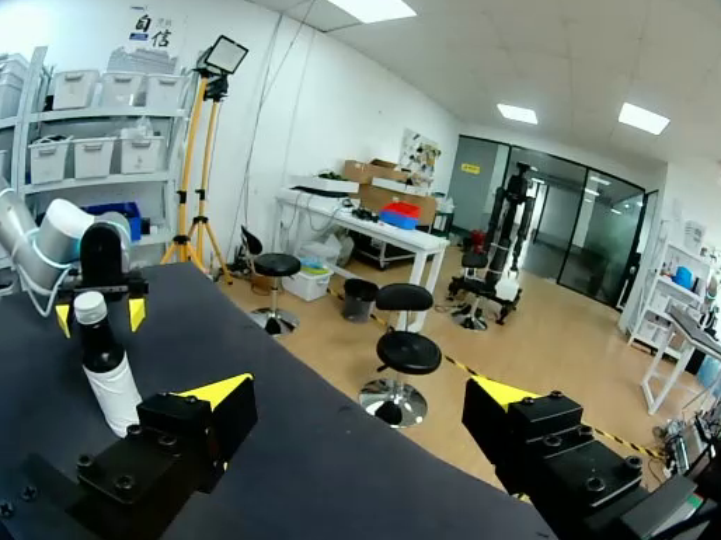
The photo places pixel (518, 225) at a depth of 2.88 metres.
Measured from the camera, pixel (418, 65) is 2.90 metres away.
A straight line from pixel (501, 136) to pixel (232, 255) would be 5.10 metres long.
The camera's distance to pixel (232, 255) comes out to 2.66 metres.
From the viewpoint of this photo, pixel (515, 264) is 2.92 metres away.
